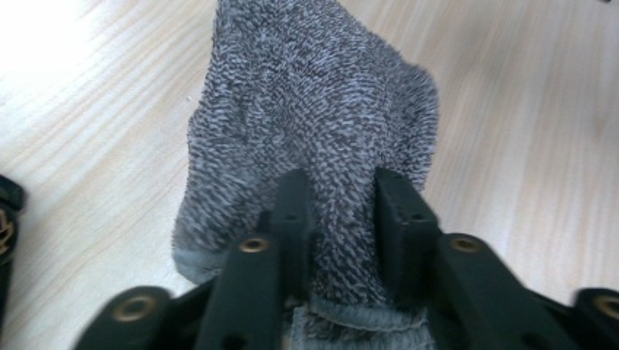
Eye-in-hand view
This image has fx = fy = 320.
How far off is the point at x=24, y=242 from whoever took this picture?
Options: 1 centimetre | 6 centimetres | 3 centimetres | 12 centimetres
12 centimetres
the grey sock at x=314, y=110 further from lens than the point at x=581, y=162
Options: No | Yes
No
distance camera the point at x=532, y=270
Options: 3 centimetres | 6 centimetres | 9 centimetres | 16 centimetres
16 centimetres
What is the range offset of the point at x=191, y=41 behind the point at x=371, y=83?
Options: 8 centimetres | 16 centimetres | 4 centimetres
8 centimetres
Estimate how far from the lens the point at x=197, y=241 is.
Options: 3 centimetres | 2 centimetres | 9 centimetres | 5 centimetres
9 centimetres
